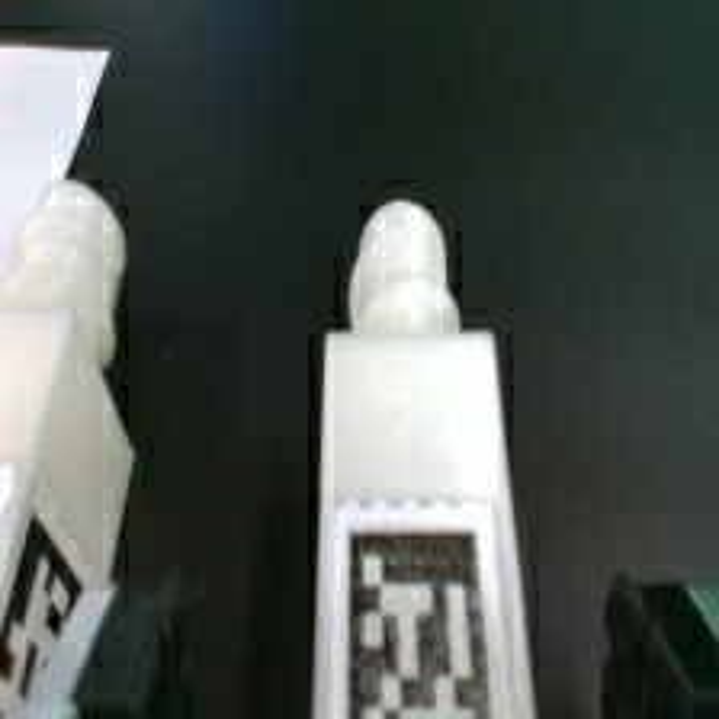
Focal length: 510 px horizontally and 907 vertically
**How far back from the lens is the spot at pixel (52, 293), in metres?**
~0.106m

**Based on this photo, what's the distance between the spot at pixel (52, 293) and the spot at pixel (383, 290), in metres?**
~0.069m

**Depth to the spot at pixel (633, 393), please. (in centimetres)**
~12.5cm

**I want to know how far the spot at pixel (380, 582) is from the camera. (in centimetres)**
~7.6cm

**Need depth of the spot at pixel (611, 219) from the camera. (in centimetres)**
~14.7cm

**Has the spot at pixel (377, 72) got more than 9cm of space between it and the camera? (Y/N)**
Y

